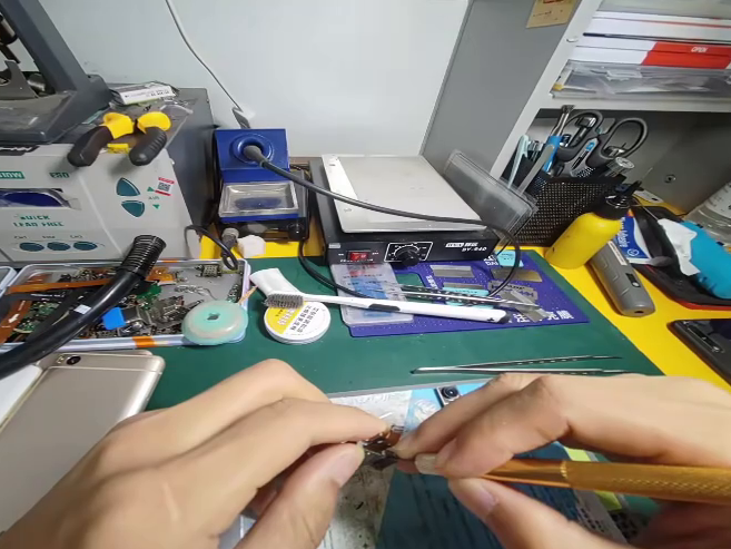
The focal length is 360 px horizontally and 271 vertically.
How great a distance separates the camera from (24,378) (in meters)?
0.203

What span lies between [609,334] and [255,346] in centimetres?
27.9

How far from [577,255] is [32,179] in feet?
1.470

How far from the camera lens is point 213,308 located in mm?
247

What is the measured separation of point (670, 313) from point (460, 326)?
19.4cm

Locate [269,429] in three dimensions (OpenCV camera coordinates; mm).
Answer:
(-27, 57, 102)

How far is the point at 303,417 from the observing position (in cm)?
11.0

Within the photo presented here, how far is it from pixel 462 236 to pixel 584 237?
0.113 m

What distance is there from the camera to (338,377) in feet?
0.812

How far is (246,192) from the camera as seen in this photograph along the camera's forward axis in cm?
33.7

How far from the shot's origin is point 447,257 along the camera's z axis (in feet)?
1.163

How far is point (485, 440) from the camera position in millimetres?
108

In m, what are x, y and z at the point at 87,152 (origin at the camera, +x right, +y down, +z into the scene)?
(-0.170, -0.099, 0.196)

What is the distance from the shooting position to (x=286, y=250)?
0.345 metres

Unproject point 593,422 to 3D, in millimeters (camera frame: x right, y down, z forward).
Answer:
(57, 49, 100)

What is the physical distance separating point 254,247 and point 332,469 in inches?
10.17

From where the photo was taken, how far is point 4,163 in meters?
0.197

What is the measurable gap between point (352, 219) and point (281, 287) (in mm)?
97
